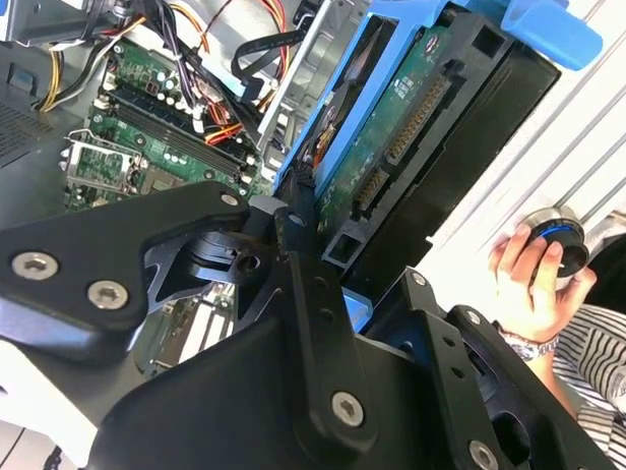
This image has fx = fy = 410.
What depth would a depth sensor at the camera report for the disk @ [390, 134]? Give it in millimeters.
111mm.
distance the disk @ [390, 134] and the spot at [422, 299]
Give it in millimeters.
46mm.
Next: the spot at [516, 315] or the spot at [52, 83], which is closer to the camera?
The spot at [52, 83].
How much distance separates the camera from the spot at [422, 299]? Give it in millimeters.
113mm.
